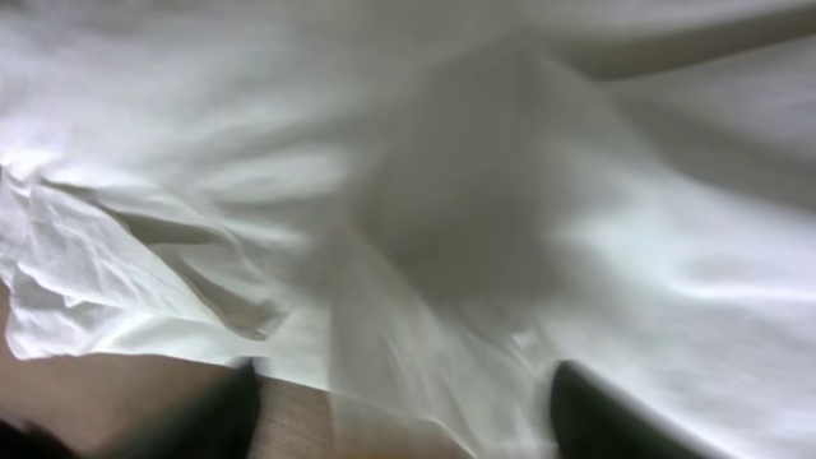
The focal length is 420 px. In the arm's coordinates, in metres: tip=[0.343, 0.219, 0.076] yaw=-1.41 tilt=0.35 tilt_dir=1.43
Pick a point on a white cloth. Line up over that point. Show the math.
White cloth: pixel (417, 196)
Going straight down, the gripper lands at: (475, 246)
Error right in the picture ~ -0.026 m
Error up in the picture ~ 0.019 m
Picture right, in the arm's axes = (cos(yaw), sin(yaw)) = (cos(-1.41), sin(-1.41)) = (0.160, -0.987)
Picture up, in the arm's axes = (-sin(yaw), cos(yaw)) = (0.987, 0.160)
Move = error right * picture right + error up * picture up = -0.026 * (0.160, -0.987) + 0.019 * (0.987, 0.160) = (0.015, 0.029) m
Goal = tip + move = (0.343, 0.219) + (0.015, 0.029) = (0.358, 0.248) m
Length of the move = sqrt(0.015**2 + 0.029**2) = 0.033 m
Lined up before the move (within 0.02 m)? 0.033 >= 0.02, so no
